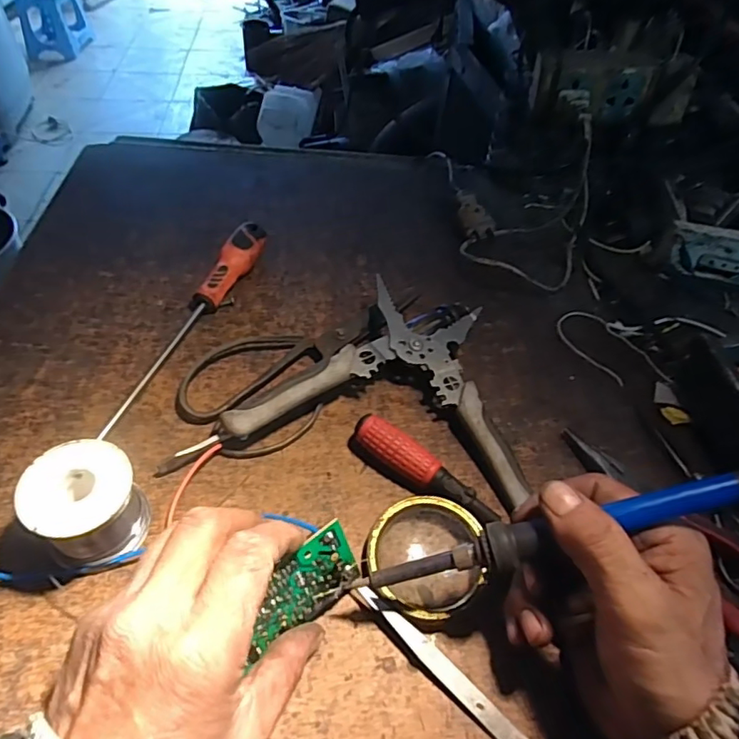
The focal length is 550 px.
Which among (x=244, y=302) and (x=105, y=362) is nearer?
(x=105, y=362)

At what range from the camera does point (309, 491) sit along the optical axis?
33.7 centimetres

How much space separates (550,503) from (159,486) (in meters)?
0.224

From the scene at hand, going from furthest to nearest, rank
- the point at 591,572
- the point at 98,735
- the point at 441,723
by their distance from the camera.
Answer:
the point at 441,723, the point at 591,572, the point at 98,735

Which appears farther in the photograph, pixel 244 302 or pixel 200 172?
pixel 200 172

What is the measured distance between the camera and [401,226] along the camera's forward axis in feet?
1.763

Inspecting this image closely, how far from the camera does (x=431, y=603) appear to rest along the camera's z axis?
0.984 ft

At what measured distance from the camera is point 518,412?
395 millimetres

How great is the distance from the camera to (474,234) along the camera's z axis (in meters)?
0.512

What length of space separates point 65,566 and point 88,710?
0.110 m

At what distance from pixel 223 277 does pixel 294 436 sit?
0.149 m

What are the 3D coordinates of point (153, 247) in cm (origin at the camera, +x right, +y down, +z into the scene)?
(-18.6, -10.5, 47.2)

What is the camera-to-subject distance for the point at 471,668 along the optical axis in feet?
0.929

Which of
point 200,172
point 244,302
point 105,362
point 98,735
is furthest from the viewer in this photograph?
point 200,172

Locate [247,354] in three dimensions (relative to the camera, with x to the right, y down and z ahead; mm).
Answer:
(-90, -11, 404)

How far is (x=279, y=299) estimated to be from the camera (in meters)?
0.443

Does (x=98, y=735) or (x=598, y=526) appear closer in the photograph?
(x=98, y=735)

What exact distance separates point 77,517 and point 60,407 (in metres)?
0.121

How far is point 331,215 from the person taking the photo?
537mm

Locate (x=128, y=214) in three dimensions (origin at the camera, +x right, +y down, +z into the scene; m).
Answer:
(-0.218, -0.141, 0.497)

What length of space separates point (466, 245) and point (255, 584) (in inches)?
14.96

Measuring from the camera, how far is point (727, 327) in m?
0.484

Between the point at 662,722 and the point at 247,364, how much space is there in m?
0.309
